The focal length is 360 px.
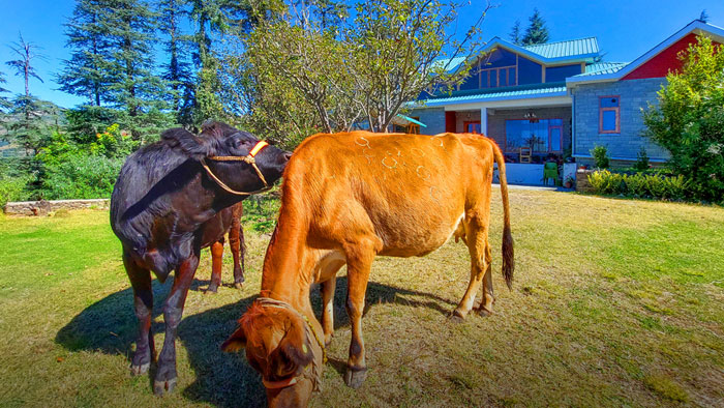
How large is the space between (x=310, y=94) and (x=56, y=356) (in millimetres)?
6540

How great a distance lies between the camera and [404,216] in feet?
10.8

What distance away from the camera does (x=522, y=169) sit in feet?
59.8

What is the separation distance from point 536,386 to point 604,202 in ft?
33.2

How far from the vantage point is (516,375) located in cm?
305

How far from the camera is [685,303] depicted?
4.16 meters

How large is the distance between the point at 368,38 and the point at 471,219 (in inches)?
172

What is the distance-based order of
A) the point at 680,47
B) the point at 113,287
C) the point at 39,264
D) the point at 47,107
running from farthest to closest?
the point at 47,107, the point at 680,47, the point at 39,264, the point at 113,287

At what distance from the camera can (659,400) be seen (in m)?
2.67

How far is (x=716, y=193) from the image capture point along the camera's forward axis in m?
10.3

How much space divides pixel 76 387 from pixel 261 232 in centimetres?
547

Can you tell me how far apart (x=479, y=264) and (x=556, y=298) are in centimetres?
126

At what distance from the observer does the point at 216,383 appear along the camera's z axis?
120 inches

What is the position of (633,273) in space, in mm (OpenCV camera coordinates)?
(3941, 1013, 5156)

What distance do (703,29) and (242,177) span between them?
739 inches

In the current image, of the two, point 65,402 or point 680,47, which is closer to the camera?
point 65,402

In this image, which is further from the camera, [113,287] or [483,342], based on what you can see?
[113,287]

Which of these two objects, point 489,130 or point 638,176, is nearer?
point 638,176

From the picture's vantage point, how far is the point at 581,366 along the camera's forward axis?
3137mm

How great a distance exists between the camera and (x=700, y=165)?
35.6ft

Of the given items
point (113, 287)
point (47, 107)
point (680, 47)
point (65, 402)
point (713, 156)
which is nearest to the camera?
point (65, 402)

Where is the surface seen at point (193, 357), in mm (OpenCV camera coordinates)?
(-1629, 1489, 3443)

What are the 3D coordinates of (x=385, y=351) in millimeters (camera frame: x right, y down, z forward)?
(229, 1450, 3494)
